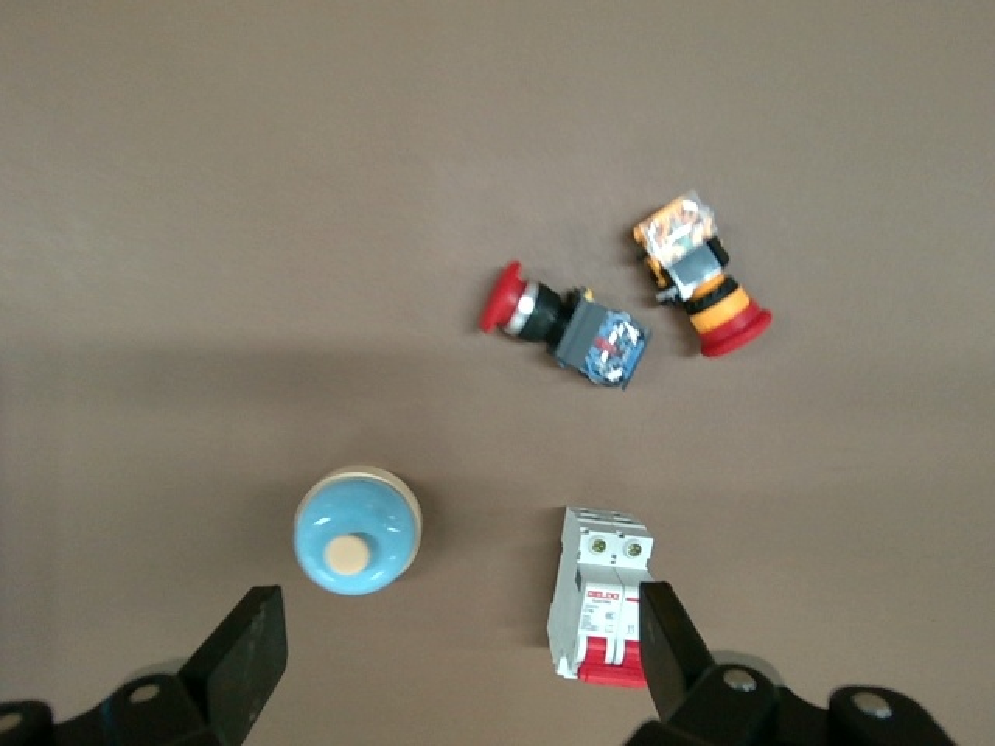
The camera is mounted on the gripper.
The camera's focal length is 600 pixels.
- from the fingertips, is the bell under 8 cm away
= No.
